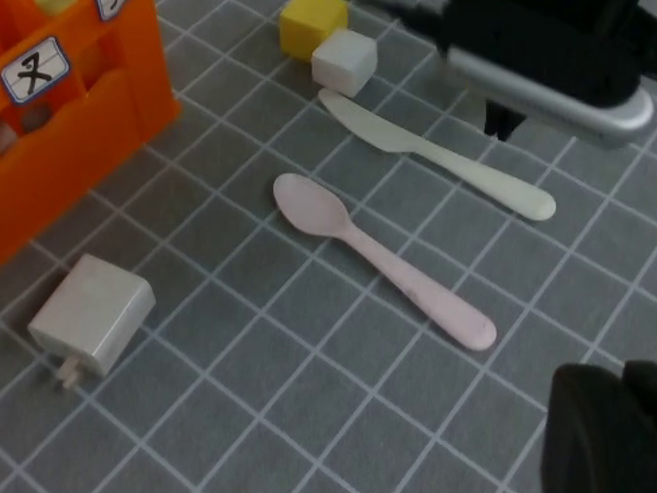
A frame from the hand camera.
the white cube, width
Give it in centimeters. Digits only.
4.3
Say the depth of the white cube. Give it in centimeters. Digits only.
55.8
